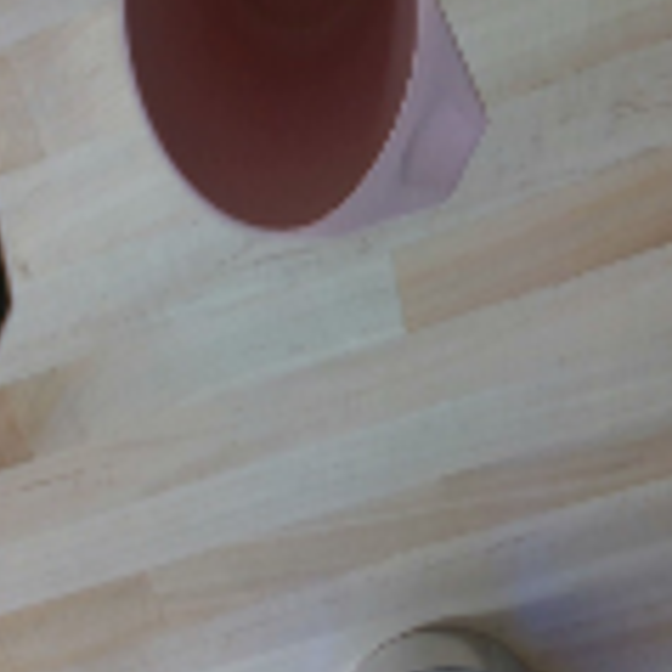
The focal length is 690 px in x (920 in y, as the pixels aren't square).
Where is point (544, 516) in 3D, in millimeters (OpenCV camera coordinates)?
(110, 71, 365)

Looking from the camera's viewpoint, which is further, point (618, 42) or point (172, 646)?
point (172, 646)

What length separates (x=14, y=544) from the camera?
378mm

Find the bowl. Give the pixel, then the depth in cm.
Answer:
(432, 669), 37.6 cm

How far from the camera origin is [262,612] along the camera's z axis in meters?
0.396

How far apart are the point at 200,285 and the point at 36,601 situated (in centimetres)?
18.4

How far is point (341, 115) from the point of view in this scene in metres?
0.230

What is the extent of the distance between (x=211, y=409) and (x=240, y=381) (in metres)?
0.019

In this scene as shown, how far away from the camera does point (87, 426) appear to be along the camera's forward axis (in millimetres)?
346

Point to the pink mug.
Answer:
(290, 98)

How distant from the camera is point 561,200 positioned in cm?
29.8

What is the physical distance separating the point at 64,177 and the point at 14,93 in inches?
1.20

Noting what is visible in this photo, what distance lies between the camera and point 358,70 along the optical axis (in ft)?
0.784

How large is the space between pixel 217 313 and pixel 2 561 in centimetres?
17.2

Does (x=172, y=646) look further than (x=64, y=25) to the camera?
Yes

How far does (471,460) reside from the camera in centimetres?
35.2

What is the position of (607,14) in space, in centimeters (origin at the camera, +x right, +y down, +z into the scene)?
(10.3, -9.2, 26.8)

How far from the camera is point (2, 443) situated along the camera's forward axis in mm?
351
